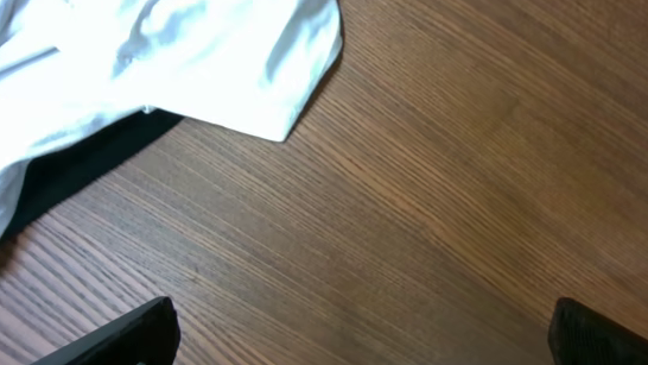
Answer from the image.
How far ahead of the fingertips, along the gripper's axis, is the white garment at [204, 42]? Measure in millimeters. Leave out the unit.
137
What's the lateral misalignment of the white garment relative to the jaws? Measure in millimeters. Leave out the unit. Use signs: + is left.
+83
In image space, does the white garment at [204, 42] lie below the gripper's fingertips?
no
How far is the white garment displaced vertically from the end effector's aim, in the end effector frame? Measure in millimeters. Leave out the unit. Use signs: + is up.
+49
